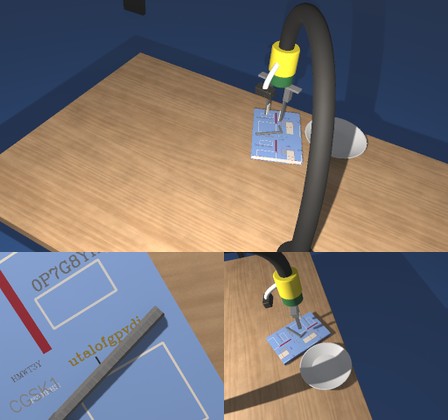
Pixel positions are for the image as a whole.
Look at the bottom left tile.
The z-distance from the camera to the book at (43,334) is 6.5in.
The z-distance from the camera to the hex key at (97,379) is 6.3in.
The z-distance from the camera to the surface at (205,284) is 6.7in.
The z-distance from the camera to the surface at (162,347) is 6.4in.
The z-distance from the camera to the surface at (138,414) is 6.6in.
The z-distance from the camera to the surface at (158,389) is 6.5in.
